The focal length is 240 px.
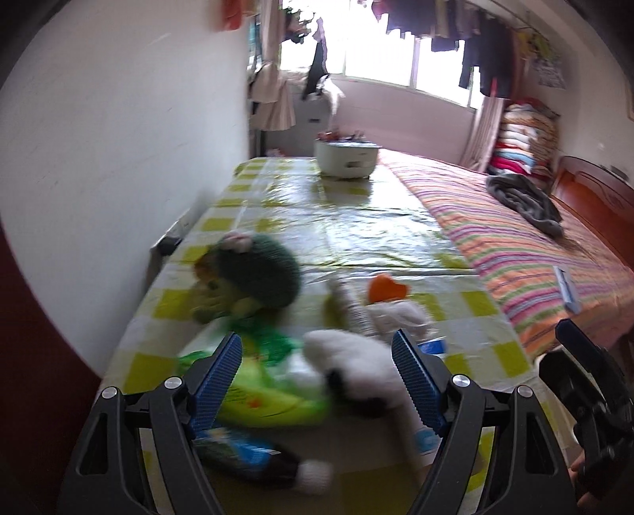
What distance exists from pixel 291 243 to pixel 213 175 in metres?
0.78

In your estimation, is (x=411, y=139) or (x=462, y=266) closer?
(x=462, y=266)

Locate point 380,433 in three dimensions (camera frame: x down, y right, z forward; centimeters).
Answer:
(15.1, 5.8, 18.1)

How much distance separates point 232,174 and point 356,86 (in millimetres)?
1817

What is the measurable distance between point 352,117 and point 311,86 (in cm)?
89.1

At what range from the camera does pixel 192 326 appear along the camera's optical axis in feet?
0.86

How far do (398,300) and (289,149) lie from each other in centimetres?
201.9

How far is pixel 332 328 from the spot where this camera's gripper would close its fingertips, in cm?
15.5

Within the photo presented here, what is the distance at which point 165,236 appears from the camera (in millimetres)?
636

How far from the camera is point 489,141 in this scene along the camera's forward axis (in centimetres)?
196.1

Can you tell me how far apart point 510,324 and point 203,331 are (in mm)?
425

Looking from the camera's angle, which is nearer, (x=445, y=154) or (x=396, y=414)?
(x=396, y=414)

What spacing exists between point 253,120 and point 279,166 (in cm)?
97.9

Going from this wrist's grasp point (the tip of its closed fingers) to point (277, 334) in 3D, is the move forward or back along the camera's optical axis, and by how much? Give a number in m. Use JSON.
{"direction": "forward", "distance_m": 0.104}

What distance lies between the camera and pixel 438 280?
36.9 cm

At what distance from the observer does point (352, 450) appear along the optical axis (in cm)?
16.8

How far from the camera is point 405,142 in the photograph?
7.714 ft

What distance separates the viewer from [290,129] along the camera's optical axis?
180.3cm

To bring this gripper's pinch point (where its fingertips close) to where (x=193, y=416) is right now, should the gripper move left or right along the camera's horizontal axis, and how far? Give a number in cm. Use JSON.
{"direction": "left", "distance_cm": 4.1}

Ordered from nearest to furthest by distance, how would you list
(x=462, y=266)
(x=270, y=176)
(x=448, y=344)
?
(x=448, y=344) < (x=462, y=266) < (x=270, y=176)

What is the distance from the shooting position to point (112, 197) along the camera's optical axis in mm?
380

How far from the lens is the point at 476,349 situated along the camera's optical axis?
0.26 meters

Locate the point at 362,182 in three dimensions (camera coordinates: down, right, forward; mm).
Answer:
(-281, 149, 743)

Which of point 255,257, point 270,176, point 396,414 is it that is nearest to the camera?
point 396,414

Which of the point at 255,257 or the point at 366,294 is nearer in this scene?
the point at 255,257

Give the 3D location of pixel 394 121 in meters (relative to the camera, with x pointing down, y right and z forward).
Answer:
(-1.616, 0.848, 2.216)

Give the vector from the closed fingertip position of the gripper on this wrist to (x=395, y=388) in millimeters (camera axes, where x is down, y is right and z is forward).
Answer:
(50, 57, 23)
